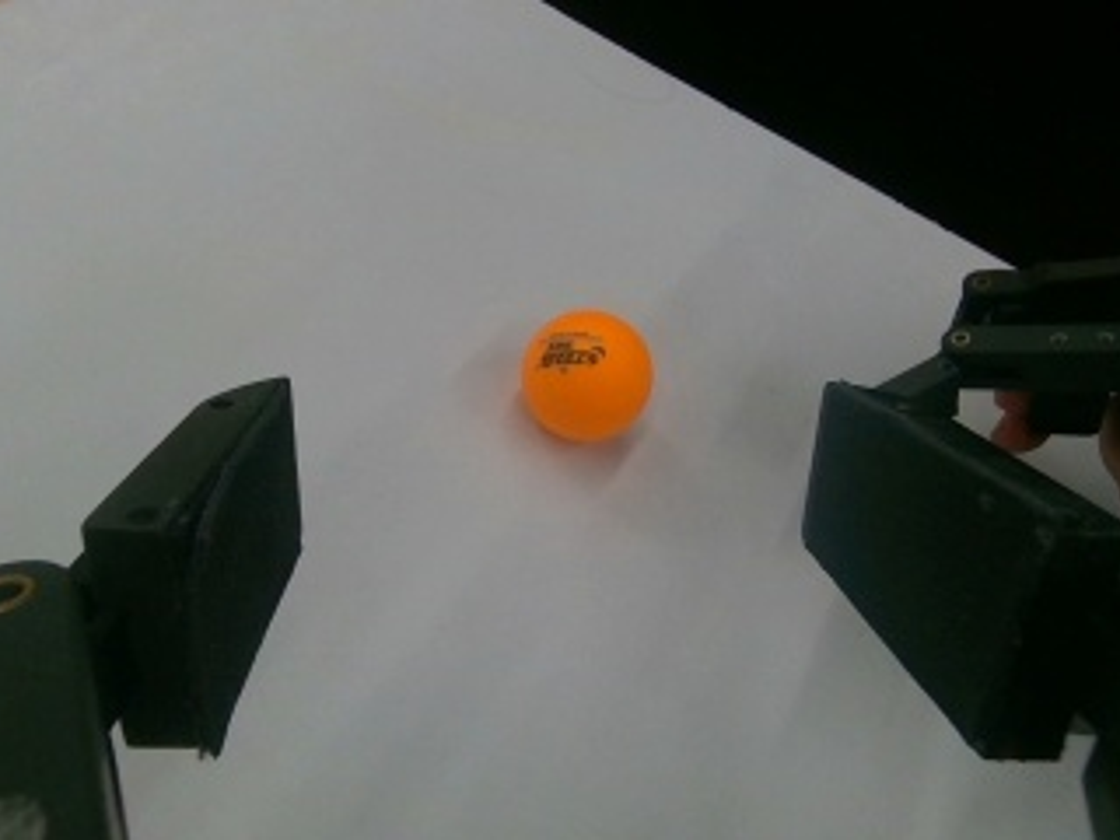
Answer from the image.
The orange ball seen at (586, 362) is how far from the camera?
Close to 0.217 meters.
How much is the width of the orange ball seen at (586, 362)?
Looks like 0.037 meters.
